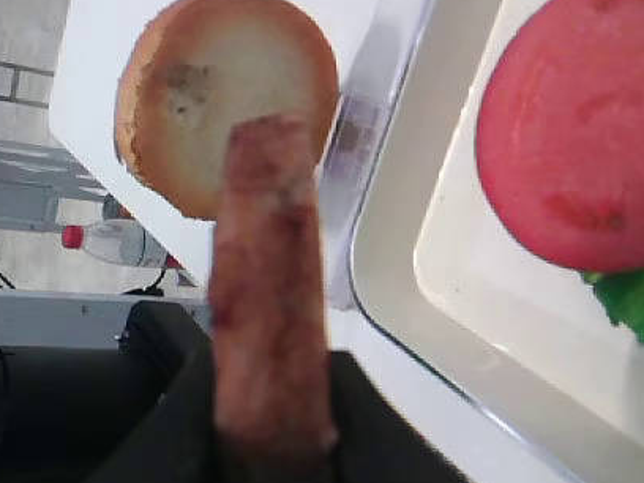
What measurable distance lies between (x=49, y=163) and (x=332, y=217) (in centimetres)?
101.5

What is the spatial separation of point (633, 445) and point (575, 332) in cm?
3.6

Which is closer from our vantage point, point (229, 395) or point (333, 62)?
point (229, 395)

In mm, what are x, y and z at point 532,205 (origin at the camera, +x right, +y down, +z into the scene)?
(57, -10, 213)

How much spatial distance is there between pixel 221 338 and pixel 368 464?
0.02 m

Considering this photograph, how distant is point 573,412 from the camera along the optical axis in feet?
0.75

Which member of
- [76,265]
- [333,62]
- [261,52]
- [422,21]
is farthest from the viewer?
[76,265]

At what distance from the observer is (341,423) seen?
94 millimetres

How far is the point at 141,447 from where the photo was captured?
0.09 m

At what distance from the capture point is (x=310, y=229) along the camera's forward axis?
9.6 cm

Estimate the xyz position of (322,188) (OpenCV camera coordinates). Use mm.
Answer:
(0, -24, 349)

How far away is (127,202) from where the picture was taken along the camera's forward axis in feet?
1.76

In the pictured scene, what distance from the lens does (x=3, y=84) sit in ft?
10.63

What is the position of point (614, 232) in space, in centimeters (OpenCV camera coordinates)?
(7.2, -0.2, 19.5)

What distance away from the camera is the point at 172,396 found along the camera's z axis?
10.0 centimetres

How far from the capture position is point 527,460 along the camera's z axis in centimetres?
24.8

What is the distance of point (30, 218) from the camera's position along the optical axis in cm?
133.4

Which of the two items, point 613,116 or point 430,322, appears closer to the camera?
point 613,116

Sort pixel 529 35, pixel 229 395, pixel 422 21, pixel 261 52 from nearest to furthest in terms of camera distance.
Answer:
pixel 229 395 < pixel 529 35 < pixel 422 21 < pixel 261 52

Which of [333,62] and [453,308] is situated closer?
[453,308]

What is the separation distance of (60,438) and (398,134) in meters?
0.24

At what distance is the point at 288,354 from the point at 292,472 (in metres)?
0.01
